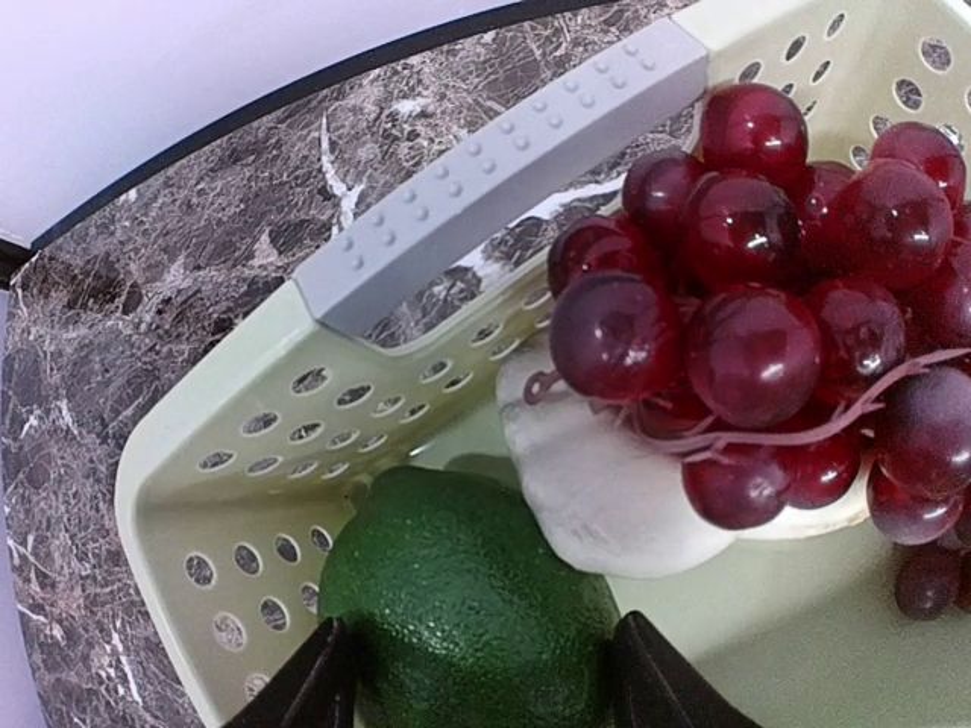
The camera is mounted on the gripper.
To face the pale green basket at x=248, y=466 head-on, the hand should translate 53 millimetres to the left and 23 millimetres up.
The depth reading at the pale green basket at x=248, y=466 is 108 millimetres.
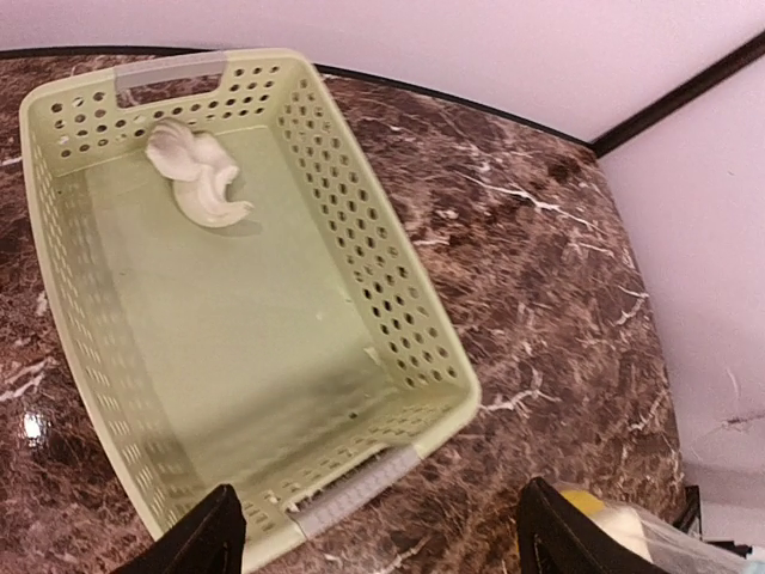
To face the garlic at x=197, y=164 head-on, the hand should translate 122 millimetres to the left and 61 millimetres up.
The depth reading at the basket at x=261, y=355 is 276 millimetres.
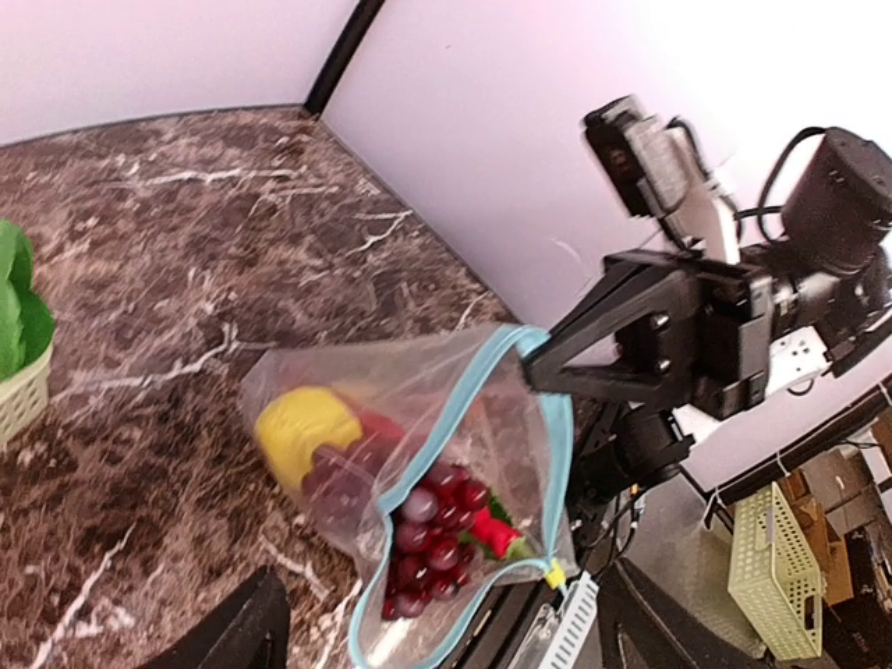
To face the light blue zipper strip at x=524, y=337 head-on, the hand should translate 36 millimetres to the right and 4 millimetres up.
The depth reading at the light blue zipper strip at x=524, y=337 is 203 millimetres.
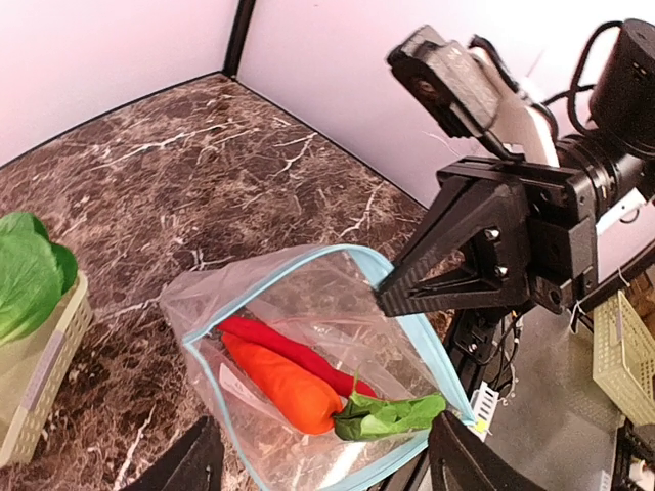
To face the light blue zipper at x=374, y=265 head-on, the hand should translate 23 millimetres to the right and 11 millimetres up.
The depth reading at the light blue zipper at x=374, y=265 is 166 millimetres.
